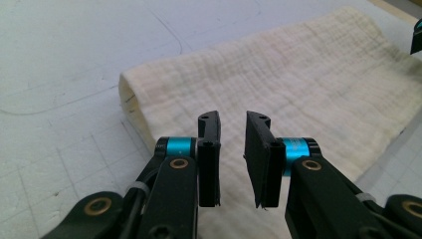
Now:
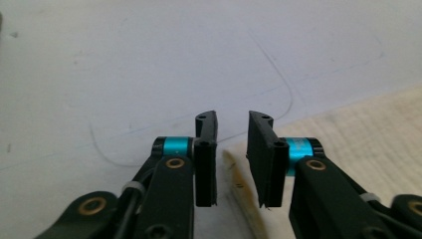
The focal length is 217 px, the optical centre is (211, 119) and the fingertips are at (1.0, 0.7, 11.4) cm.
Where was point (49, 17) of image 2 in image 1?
out of view
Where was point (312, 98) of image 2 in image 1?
[199, 47]
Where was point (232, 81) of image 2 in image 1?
[129, 41]
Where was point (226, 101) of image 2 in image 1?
[123, 56]
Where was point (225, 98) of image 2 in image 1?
[122, 54]
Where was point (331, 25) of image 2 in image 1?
out of view
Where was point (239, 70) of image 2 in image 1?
[135, 33]
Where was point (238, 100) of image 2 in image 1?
[134, 54]
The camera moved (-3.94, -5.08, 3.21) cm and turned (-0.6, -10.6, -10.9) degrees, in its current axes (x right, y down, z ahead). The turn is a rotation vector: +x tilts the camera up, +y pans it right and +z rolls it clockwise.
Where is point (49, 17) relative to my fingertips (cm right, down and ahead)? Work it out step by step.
Match in image 1: out of view, so can't triangulate
Depth ≈ 18.1 cm
Right of the camera ≈ -13.7 cm
Down from the camera ≈ -8.6 cm
From the fingertips = (right, down, depth) − fingertips = (-13.7, -8.6, 18.1) − (1.0, 0.7, 11.4) = (-14.7, -9.3, 6.7) cm
Between the fingers? no
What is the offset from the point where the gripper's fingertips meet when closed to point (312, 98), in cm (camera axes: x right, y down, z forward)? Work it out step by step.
Match in image 1: (199, 47)
Lens distortion: small
With the camera's turn undone = (199, 47) rotated by (0.6, 10.6, 10.9) degrees = (253, 46)
Shift in x = 253 − 312 = -59 px
Pixels from centre = 253 − 211 = 42 px
Depth = (focal length × move right − pixels from centre × move ahead) / shift = (217 × (-3.94) − 42 × 3.21) / (-59) = (-854.98 − 134.82) / (-59) = -989.8 / (-59) = 16.8 cm
Right of the camera = (x − centre x) × depth / focal length = (312 − 211) × 16.8 / 217 = 7.8 cm
Down from the camera = (y − centre y) × depth / focal length = (98 − 119) × 16.8 / 217 = -1.6 cm
From the fingertips = (right, down, depth) − fingertips = (7.8, -1.6, 16.8) − (1.0, 0.7, 11.4) = (6.8, -2.3, 5.4) cm
Between the fingers? no
